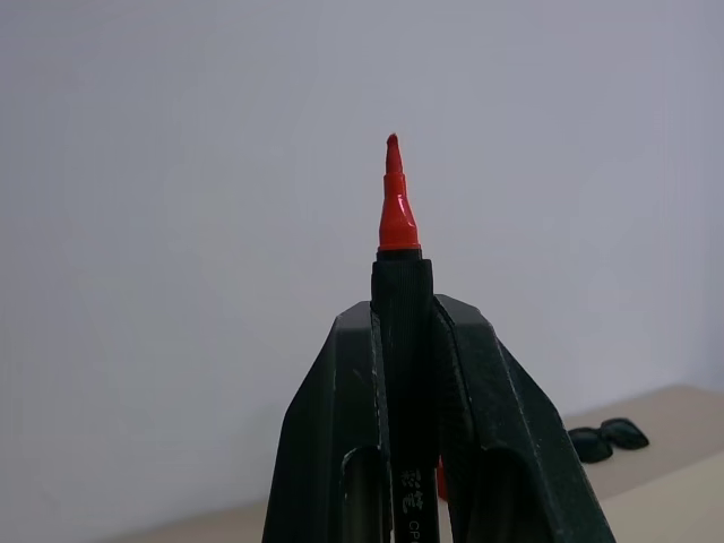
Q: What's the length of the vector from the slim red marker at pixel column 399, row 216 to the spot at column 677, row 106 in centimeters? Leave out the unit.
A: 97.6
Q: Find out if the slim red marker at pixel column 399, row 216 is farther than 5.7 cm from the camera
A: Yes
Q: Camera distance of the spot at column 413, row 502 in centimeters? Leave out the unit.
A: 8.7
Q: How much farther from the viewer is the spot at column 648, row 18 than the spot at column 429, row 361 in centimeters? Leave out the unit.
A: 68.8
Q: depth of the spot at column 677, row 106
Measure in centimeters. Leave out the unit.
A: 81.8
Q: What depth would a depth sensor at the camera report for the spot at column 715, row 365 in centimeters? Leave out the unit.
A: 89.8
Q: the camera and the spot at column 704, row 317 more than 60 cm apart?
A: Yes
